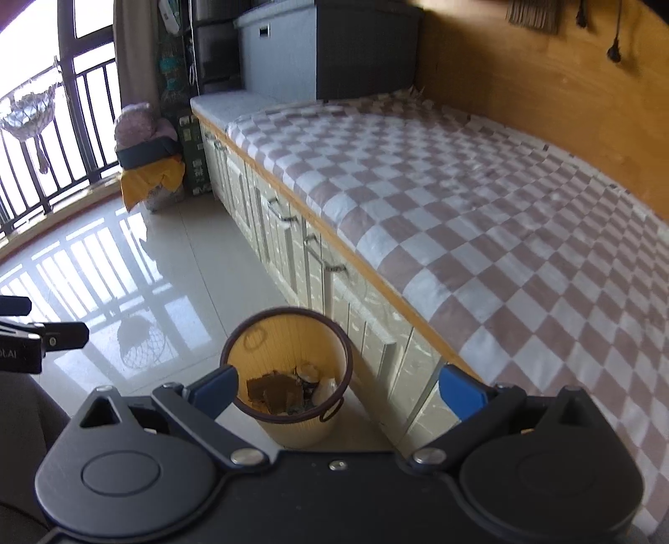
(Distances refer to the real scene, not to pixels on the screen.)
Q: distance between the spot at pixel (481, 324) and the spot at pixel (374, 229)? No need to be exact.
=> 16 cm.
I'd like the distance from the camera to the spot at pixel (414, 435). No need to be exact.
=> 50 cm.
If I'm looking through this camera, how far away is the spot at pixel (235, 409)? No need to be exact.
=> 73 cm.
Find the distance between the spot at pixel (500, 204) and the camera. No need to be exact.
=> 40 cm.
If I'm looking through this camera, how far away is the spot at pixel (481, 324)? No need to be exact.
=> 25 cm.
